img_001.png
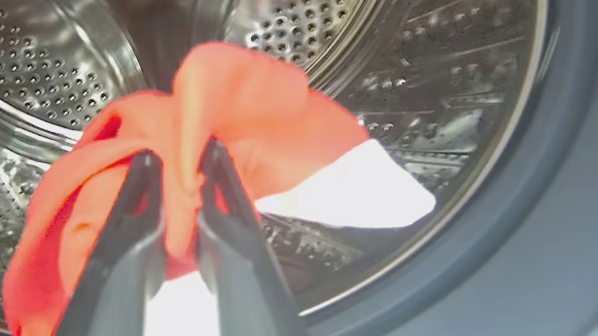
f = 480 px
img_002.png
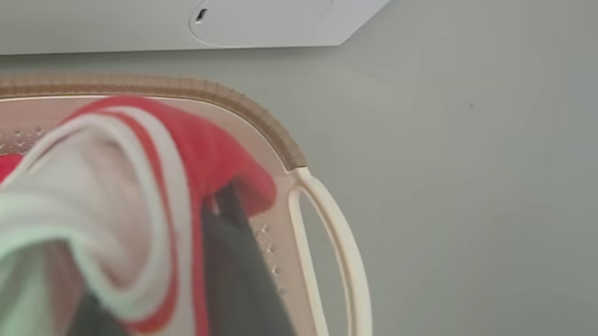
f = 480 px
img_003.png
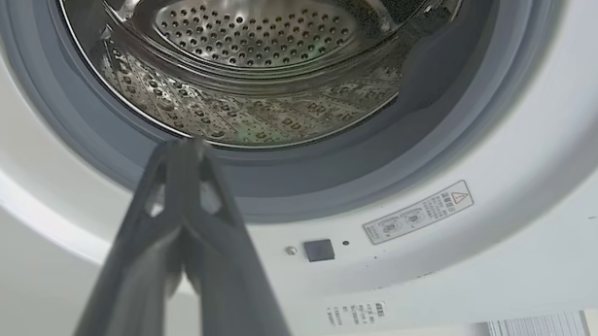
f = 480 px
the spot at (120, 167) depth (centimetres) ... 36.2
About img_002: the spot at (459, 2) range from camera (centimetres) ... 59.5
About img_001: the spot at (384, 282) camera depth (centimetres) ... 30.2
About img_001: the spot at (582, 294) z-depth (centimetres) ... 20.7
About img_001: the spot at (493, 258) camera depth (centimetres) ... 26.0
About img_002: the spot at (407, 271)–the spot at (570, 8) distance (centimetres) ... 42.8
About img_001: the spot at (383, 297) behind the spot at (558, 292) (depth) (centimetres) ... 8.2
